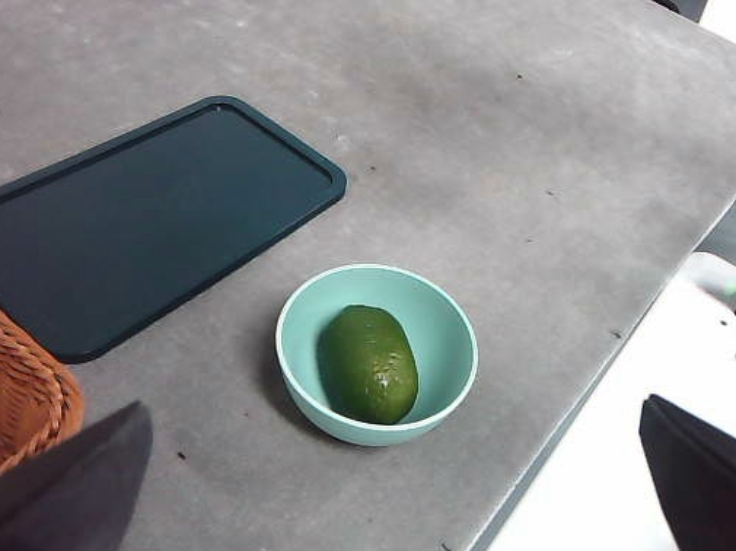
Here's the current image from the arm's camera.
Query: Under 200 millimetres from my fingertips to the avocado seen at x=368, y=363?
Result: No.
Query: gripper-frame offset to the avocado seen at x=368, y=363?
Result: Left: 19 millimetres, down: 124 millimetres and forward: 238 millimetres.
